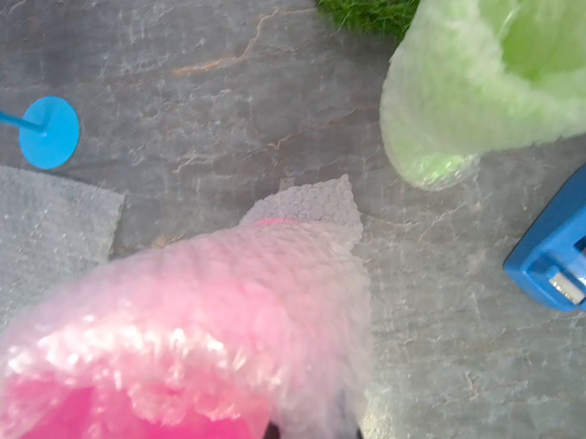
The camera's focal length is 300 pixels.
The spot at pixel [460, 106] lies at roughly 4.7 in from the camera.
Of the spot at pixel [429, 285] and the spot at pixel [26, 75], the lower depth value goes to the spot at pixel [429, 285].
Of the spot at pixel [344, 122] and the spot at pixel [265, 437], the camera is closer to the spot at pixel [265, 437].
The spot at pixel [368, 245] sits 10.8 in from the camera.
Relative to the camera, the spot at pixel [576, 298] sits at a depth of 8.1 in.
